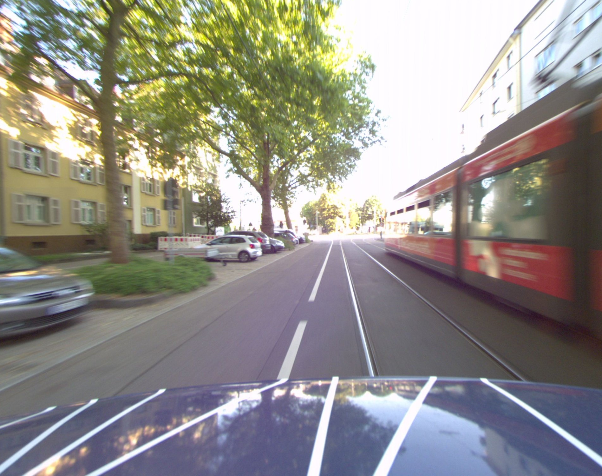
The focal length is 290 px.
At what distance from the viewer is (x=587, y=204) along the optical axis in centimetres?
285

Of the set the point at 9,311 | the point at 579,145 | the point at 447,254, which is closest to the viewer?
the point at 579,145

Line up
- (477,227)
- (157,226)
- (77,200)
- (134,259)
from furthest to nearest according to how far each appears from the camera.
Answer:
(157,226) → (77,200) → (134,259) → (477,227)

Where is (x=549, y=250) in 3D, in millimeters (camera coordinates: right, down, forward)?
(3261, 170, 3392)

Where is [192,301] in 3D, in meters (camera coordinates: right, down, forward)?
(-2.71, 1.62, 7.84)

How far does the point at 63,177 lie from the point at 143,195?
750cm

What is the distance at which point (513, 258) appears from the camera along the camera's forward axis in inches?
164

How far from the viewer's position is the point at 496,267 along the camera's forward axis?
4668mm

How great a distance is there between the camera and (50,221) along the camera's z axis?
64.3 ft

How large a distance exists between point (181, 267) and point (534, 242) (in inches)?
344

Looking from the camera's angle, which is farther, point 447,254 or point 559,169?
point 447,254

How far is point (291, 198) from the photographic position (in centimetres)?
4195

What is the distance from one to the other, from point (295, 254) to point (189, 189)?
62.2 ft

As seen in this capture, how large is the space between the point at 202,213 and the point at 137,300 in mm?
32017

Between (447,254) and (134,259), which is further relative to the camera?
(134,259)

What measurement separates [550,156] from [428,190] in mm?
5179

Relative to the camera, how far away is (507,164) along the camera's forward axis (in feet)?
14.3

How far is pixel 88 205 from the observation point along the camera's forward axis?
22.7 metres

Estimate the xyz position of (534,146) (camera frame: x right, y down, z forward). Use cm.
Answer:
(330, -128, 364)

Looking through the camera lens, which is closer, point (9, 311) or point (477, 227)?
point (9, 311)

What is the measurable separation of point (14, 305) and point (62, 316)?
613mm

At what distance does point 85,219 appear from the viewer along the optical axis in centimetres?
2232

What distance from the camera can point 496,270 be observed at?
4709mm
